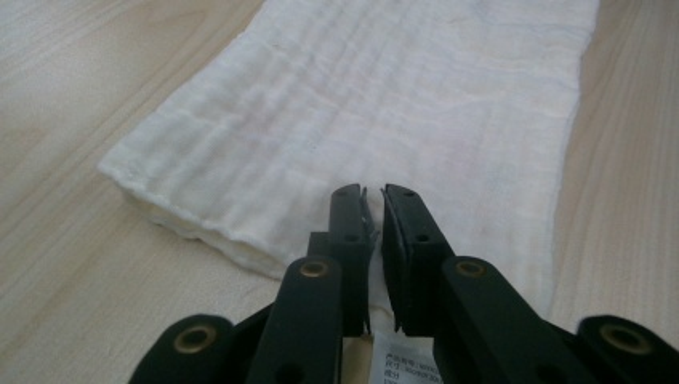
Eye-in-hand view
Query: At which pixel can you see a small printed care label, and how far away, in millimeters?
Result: column 393, row 360, 89mm
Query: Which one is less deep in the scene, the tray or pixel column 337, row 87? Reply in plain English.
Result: I can't find the tray in this picture.
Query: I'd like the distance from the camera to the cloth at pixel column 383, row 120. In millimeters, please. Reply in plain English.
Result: Roughly 124mm from the viewpoint.
